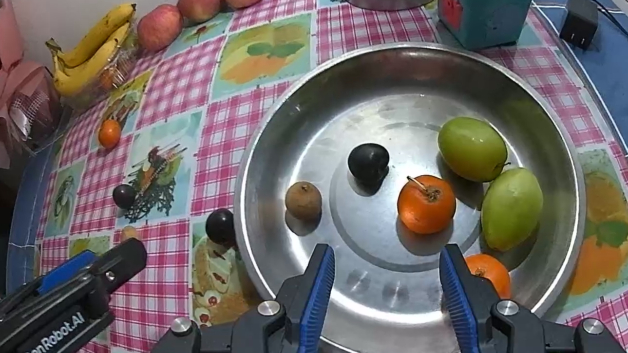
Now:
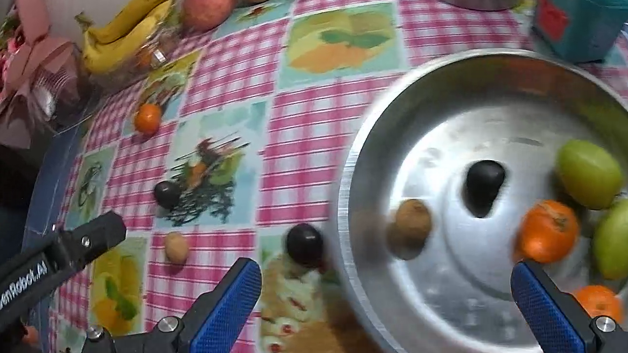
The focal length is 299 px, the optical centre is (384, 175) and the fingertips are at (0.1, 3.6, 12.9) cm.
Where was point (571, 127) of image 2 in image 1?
[465, 108]
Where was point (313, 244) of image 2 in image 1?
[226, 225]
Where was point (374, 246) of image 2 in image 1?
[270, 224]
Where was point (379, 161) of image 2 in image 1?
[276, 152]
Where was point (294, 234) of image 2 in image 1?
[211, 218]
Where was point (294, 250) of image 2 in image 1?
[212, 232]
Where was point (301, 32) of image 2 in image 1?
[233, 47]
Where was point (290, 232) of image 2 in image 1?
[209, 217]
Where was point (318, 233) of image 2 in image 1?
[231, 216]
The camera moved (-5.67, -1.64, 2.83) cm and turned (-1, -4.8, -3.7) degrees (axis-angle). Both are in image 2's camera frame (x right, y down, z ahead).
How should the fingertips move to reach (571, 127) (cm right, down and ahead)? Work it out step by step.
Same point in image 1: (465, 108)
Lens distortion: too large to triangulate
Depth ≈ 19.6 cm
Right of the camera ≈ 14.4 cm
Down from the camera ≈ -3.7 cm
Offset = (right, down, depth) - fingertips = (14.4, -3.7, 19.6) - (0.1, 3.6, 12.9) = (14.3, -7.3, 6.7) cm
Between the fingers? no
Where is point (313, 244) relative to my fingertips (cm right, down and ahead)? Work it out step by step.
Same point in image 1: (226, 225)
Lens distortion: too large to triangulate
Depth ≈ 17.2 cm
Right of the camera ≈ -4.2 cm
Down from the camera ≈ 4.1 cm
Offset = (right, down, depth) - fingertips = (-4.2, 4.1, 17.2) - (0.1, 3.6, 12.9) = (-4.3, 0.5, 4.3) cm
Between the fingers? no
